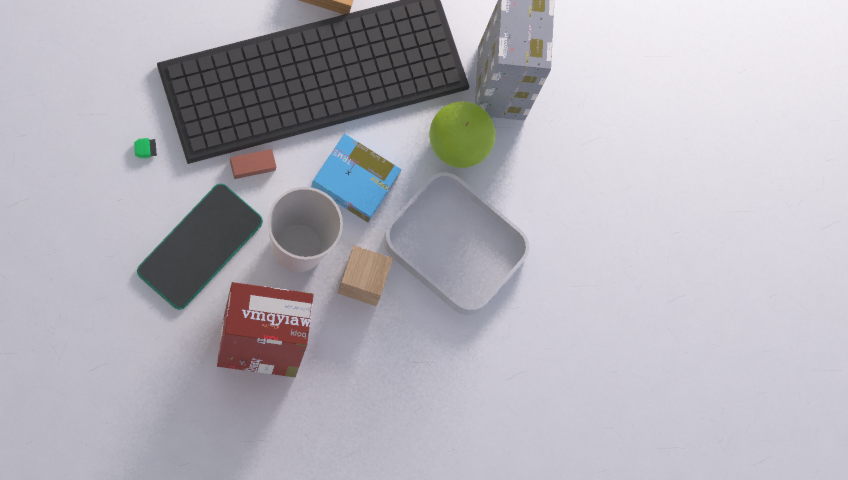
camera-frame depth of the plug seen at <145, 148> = 3.34m
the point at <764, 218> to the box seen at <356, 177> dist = 0.51m
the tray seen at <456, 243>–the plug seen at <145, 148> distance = 0.39m
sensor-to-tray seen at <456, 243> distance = 3.37m
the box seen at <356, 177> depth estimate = 3.35m
